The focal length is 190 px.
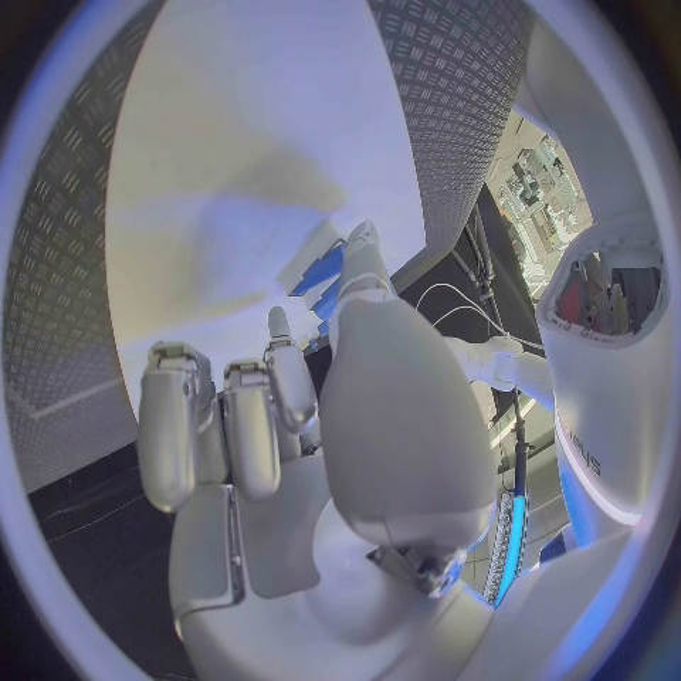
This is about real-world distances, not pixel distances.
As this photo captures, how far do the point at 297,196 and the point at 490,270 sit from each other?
74.6 centimetres

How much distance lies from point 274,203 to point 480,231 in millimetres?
734

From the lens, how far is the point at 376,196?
124 mm

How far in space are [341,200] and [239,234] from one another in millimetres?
65

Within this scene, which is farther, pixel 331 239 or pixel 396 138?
pixel 331 239

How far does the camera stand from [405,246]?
0.253m

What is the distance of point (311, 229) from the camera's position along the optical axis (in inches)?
4.61

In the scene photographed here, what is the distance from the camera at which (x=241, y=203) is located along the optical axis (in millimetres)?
72

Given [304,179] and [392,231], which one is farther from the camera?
[392,231]

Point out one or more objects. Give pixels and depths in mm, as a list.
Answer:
- bars (322,274): 132 mm

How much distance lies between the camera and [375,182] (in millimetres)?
110

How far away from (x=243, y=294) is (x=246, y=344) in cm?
9.2

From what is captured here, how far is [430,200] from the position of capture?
0.578ft

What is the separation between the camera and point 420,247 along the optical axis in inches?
12.09

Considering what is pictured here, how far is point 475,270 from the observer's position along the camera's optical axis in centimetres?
61.6

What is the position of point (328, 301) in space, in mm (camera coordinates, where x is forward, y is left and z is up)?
(175, 4, 28)

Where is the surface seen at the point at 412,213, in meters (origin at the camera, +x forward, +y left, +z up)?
(0.179, -0.085, 0.109)

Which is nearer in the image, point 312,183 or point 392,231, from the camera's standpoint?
point 312,183
